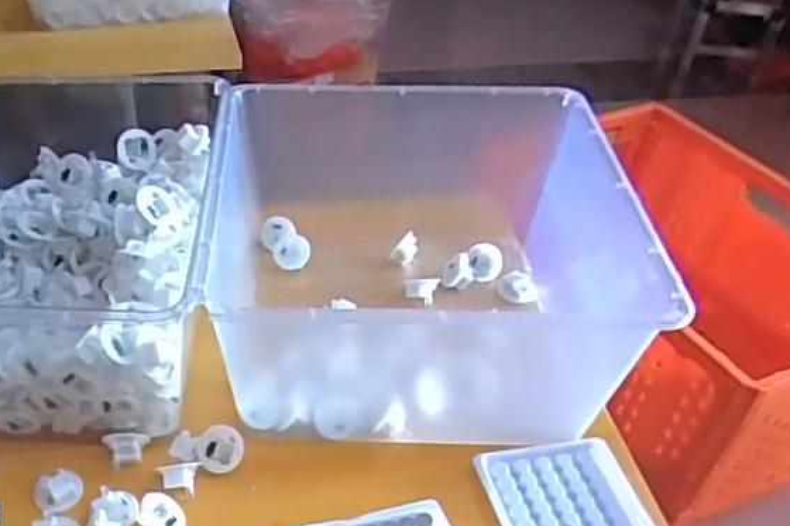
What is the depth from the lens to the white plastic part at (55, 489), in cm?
54.7
